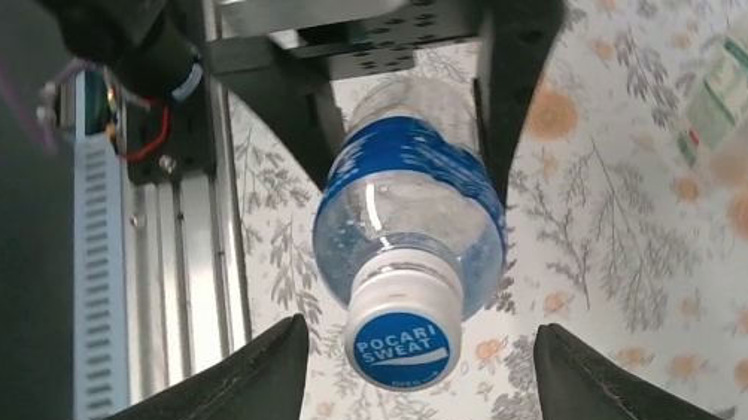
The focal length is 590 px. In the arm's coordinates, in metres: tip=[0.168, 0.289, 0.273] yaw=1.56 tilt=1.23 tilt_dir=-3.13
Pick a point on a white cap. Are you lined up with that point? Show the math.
White cap: pixel (406, 307)
Spot straight below the gripper: (420, 335)
Offset right in the picture: about -0.003 m
Offset up in the picture: about 0.005 m
Picture right, in the arm's axes = (cos(yaw), sin(yaw)) = (cos(1.56), sin(1.56)) = (0.011, 1.000)
Picture up, in the arm's axes = (-sin(yaw), cos(yaw)) = (-1.000, 0.011)
Move = offset right * picture right + offset up * picture up = -0.003 * (0.011, 1.000) + 0.005 * (-1.000, 0.011) = (-0.005, -0.003) m
Goal = tip + move = (0.168, 0.289) + (-0.005, -0.003) = (0.163, 0.286) m
Distance to move = sqrt((-0.005)^2 + (-0.003)^2) = 0.006 m
Lined up (within 0.02 m)? 0.006 < 0.02, so yes
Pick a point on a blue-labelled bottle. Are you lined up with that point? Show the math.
Blue-labelled bottle: pixel (410, 236)
Spot straight below the gripper: (420, 335)
Offset right in the picture: about -0.004 m
Offset up in the picture: about 0.031 m
Picture right, in the arm's axes = (cos(yaw), sin(yaw)) = (cos(1.56), sin(1.56)) = (0.011, 1.000)
Picture up, in the arm's axes = (-sin(yaw), cos(yaw)) = (-1.000, 0.011)
Move = offset right * picture right + offset up * picture up = -0.004 * (0.011, 1.000) + 0.031 * (-1.000, 0.011) = (-0.031, -0.004) m
Goal = tip + move = (0.168, 0.289) + (-0.031, -0.004) = (0.137, 0.285) m
Distance to move = sqrt((-0.031)^2 + (-0.004)^2) = 0.031 m
Lined up (within 0.02 m)? 0.031 >= 0.02, so no
